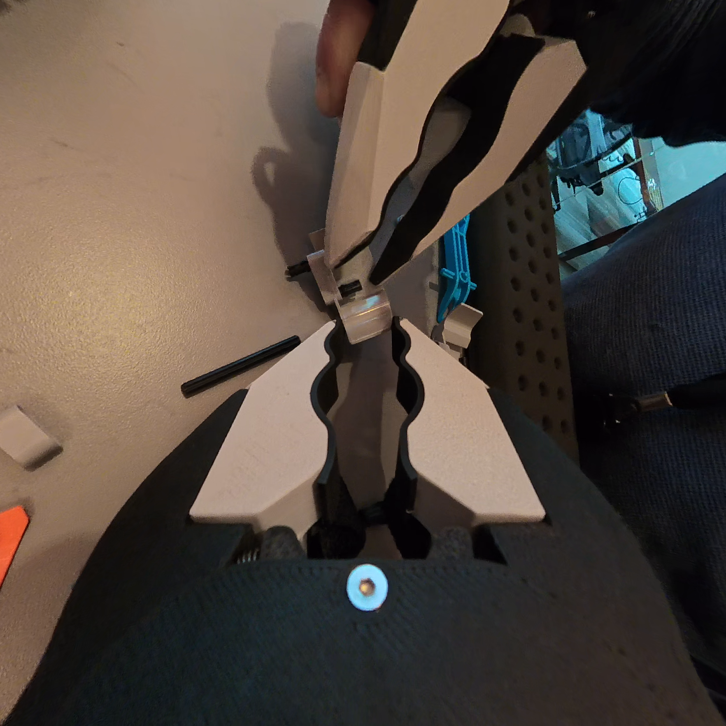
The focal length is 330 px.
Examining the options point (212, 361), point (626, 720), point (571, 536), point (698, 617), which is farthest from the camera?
point (698, 617)

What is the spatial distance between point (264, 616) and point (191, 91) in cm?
17.9

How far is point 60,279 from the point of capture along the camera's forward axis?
102 mm

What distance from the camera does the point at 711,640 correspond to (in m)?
0.174

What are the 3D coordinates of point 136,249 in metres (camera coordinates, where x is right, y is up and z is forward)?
(-0.078, 0.040, 0.115)

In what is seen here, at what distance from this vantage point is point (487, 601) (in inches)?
1.89

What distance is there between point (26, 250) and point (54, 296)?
15mm

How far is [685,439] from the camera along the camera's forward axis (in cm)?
17.5

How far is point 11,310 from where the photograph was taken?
95mm

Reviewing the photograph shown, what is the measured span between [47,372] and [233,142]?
0.369 ft

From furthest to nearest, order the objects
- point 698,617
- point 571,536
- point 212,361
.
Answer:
point 698,617 → point 212,361 → point 571,536

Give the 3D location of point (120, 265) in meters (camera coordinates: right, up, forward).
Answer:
(-0.080, 0.033, 0.112)

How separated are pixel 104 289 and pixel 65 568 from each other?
0.266ft

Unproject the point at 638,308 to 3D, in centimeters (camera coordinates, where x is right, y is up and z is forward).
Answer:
(17.7, 3.6, 20.8)

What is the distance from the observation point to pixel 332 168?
0.555 ft

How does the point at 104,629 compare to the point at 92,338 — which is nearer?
the point at 104,629

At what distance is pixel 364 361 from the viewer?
16.0 centimetres

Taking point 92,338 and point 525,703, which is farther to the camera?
point 92,338

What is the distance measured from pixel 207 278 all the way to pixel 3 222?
54mm

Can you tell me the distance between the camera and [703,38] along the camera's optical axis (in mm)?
216

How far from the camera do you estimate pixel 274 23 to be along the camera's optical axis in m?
0.164

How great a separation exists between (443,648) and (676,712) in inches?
1.14

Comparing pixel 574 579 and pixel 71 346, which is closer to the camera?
pixel 574 579
